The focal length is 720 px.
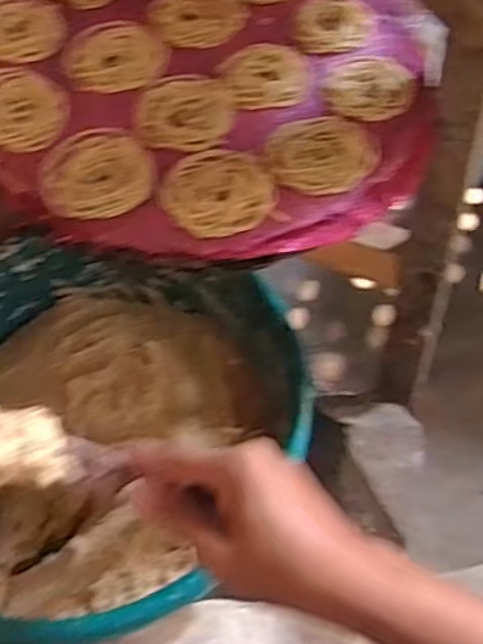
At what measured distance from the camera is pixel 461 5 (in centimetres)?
44.3

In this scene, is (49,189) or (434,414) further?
(434,414)

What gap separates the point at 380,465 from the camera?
701 mm

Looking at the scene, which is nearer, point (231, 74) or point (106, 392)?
point (231, 74)

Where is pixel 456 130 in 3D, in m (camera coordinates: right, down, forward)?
(0.164, -0.146, 0.539)

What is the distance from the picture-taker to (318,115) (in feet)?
1.66

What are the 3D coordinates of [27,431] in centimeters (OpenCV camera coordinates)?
(-11.1, 5.6, 37.8)

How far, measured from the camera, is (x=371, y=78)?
52.1cm

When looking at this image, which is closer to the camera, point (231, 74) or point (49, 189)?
point (49, 189)

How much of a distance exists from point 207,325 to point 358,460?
0.24m

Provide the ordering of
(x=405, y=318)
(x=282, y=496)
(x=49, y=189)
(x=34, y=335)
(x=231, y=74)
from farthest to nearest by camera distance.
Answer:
(x=34, y=335) > (x=405, y=318) > (x=231, y=74) > (x=49, y=189) > (x=282, y=496)

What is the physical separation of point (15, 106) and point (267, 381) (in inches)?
16.02

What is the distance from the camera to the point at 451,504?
790 mm

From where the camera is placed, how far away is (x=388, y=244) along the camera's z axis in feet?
2.17

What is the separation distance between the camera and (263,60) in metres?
0.52

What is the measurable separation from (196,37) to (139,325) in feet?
1.22

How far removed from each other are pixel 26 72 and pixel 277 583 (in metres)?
0.37

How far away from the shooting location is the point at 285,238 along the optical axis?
0.45 meters

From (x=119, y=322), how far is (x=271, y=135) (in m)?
0.39

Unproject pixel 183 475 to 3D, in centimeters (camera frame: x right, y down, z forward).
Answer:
(-3.1, 8.0, 39.2)

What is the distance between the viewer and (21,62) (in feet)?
1.64

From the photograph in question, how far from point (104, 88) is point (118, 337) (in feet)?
1.20

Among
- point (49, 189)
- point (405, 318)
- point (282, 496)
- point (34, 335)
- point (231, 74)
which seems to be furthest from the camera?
point (34, 335)
